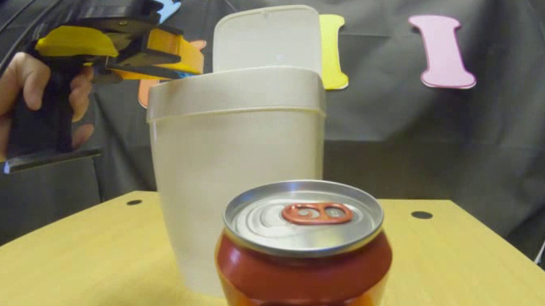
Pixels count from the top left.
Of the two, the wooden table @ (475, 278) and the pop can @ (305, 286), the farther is the wooden table.
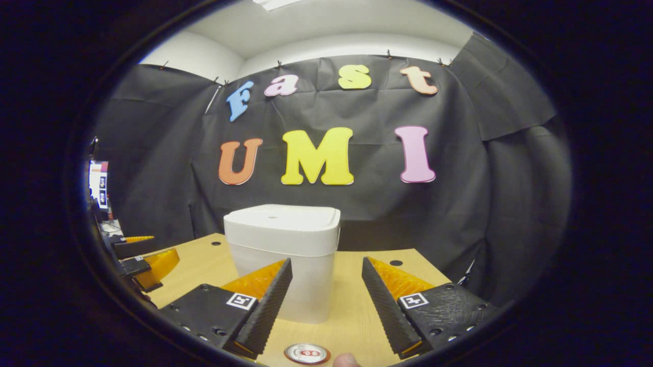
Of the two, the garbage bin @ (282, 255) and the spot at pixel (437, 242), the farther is the spot at pixel (437, 242).
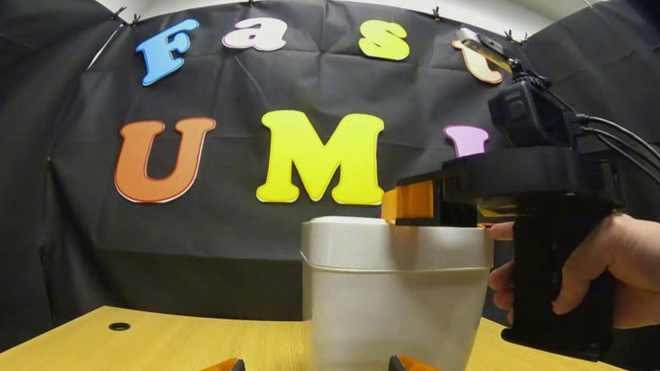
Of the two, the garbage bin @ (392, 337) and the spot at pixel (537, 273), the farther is the garbage bin @ (392, 337).
